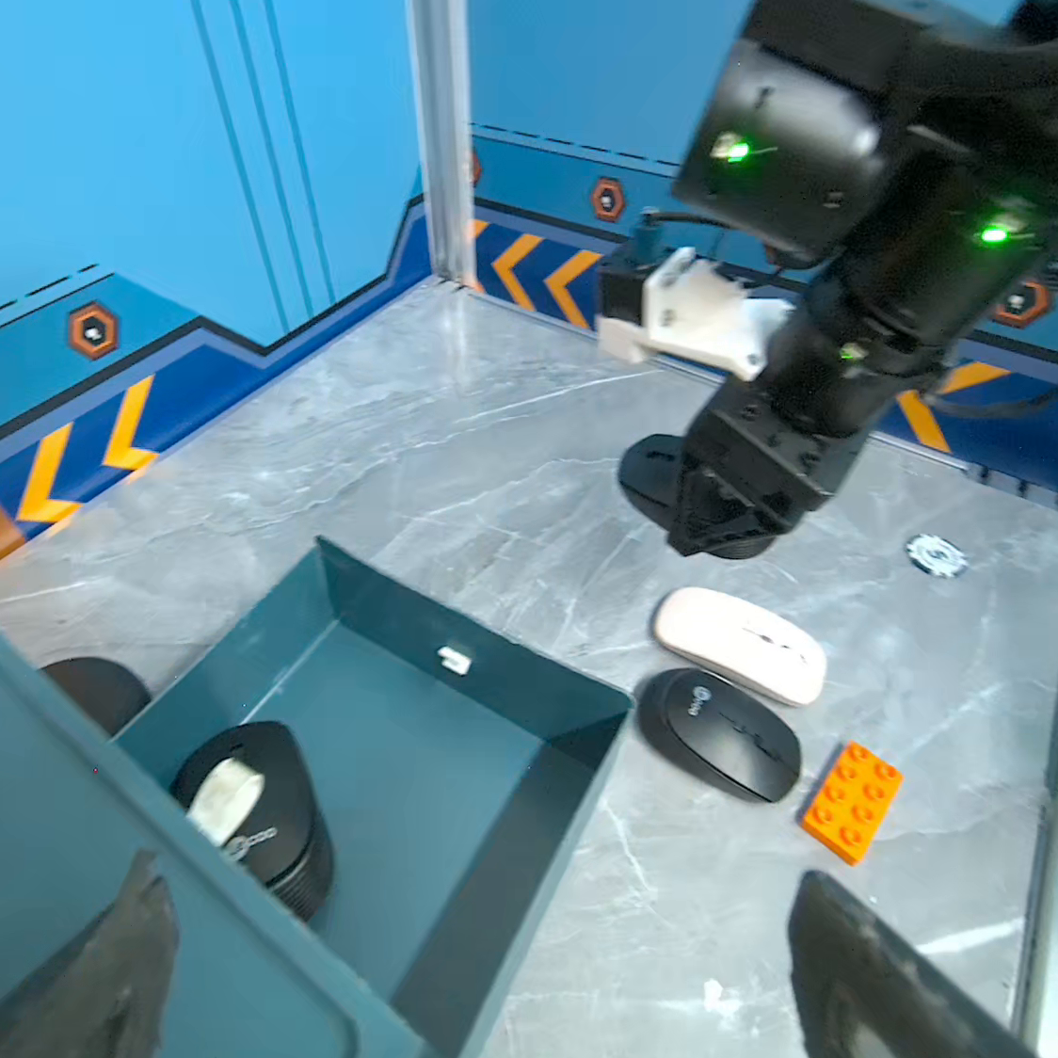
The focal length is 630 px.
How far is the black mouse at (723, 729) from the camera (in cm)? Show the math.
True size ≈ 5.7 cm
Opposite edges: (697, 773), (746, 693)
Size in the image = √((746 − 697)² + (773 − 693)²) = 94 px
Depth = focal length × true size / size in the image = 630 × 5.7 / 94 = 38.2 cm
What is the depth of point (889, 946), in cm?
7.8
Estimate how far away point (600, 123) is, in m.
0.654
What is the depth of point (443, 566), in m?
0.509
